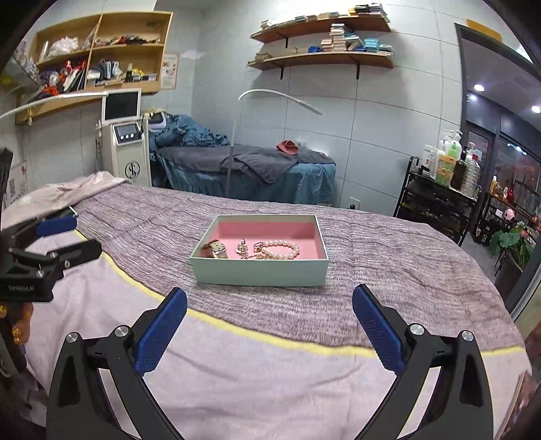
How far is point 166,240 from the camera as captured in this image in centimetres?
40.5

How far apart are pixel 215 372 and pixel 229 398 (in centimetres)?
3.6

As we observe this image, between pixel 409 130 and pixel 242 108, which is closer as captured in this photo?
pixel 409 130

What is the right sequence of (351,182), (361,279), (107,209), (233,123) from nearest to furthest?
(361,279)
(107,209)
(351,182)
(233,123)

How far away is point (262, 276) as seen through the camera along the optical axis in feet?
0.946

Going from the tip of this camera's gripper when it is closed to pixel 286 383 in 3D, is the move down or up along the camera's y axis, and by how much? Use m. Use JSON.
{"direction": "down", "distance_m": 0.111}

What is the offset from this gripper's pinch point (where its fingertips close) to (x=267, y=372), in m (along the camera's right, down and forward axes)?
(-0.004, 0.108, 0.043)

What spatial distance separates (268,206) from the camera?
57.6cm

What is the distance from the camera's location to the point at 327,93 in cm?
124.8

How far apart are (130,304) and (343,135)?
1488mm

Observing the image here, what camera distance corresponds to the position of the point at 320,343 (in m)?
0.204

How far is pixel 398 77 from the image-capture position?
33.82 inches

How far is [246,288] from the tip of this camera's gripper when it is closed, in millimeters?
178

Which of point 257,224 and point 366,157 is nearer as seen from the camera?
point 257,224

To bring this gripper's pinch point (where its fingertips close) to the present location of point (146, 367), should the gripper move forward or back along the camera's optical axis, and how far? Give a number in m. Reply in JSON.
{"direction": "back", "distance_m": 0.072}

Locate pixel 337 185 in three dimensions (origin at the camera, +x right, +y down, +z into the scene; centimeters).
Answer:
(49.5, -31.1, 146.0)

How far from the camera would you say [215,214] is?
0.534 metres

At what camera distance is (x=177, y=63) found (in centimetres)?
197.1

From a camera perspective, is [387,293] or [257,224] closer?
[387,293]

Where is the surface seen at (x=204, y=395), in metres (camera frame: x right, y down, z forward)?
(-0.062, 0.157, 0.140)

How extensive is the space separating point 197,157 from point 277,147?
626 millimetres

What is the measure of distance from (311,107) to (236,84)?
127.5cm

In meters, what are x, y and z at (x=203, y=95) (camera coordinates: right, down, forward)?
(-0.867, -1.723, 2.203)

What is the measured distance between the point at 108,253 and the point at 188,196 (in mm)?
361

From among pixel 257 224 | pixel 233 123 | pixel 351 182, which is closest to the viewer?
pixel 257 224

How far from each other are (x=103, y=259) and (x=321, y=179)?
107.1cm

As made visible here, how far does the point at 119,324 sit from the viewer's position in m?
0.199
